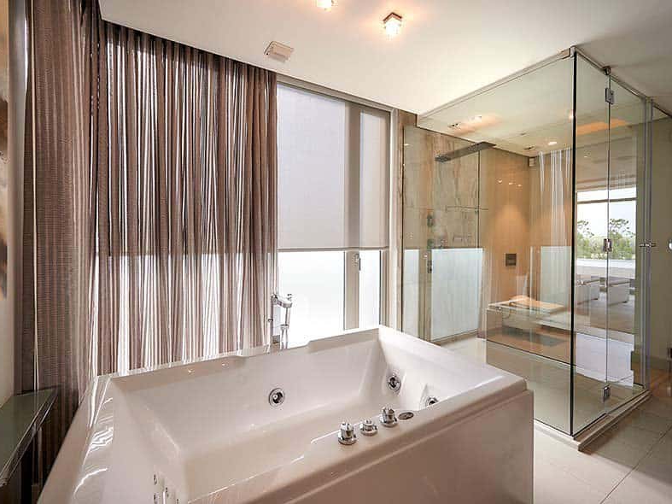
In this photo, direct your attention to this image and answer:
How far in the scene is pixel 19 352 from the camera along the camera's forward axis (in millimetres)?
1301

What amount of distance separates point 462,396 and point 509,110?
7.09 ft

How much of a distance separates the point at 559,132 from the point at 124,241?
2.86 metres

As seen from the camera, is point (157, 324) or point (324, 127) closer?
point (157, 324)

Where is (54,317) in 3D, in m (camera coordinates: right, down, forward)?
(-1.14, 0.26, 1.38)

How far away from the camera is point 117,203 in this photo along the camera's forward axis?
202 centimetres

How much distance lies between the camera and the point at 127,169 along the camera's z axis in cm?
206

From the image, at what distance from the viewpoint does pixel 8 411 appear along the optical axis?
3.81 ft

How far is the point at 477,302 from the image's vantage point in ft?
9.44

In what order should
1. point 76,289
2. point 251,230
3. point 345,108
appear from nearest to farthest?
point 76,289 < point 251,230 < point 345,108

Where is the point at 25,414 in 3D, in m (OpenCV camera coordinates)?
(-1.07, 0.56, 1.18)

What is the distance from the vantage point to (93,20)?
1958 millimetres

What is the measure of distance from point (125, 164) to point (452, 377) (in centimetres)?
224

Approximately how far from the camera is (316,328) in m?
3.00

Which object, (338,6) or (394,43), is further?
(394,43)

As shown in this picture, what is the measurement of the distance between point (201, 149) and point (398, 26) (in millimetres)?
1426

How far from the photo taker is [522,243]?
8.21 feet

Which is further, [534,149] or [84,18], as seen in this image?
[534,149]

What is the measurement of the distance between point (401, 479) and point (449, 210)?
7.81 feet

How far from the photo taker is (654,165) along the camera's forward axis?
297 cm

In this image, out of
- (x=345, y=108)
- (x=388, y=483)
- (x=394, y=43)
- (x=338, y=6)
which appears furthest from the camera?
(x=345, y=108)

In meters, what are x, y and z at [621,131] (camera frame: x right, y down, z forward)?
(2.16, -0.91, 2.55)

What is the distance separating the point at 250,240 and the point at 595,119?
2.53 meters
